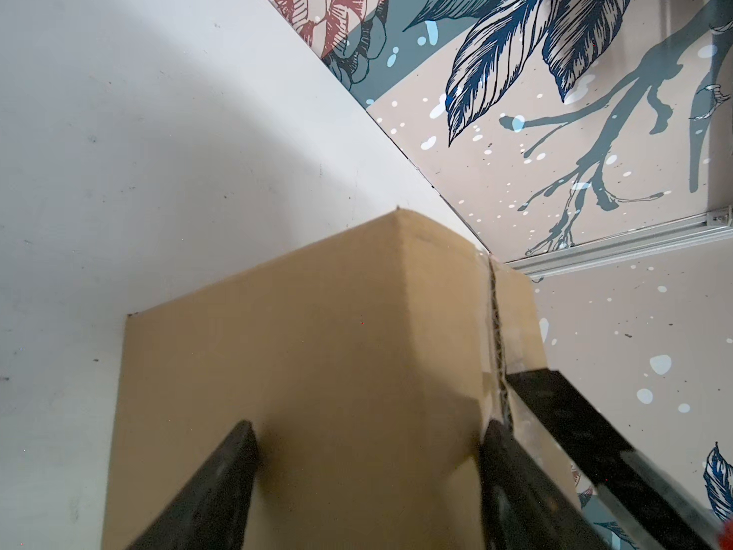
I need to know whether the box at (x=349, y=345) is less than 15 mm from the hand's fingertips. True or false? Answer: False.
